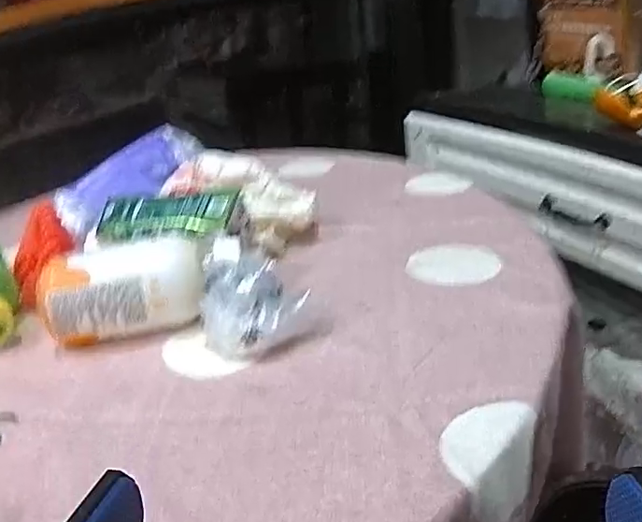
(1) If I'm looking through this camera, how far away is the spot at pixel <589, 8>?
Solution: 85.7 centimeters
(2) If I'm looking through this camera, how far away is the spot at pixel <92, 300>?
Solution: 35.0 centimeters
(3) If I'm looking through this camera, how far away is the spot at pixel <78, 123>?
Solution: 190.3 centimeters
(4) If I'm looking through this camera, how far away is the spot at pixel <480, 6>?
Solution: 133.1 centimeters
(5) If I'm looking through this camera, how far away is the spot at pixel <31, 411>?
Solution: 31.1 centimeters
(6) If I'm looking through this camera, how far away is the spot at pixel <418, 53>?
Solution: 143.3 centimeters
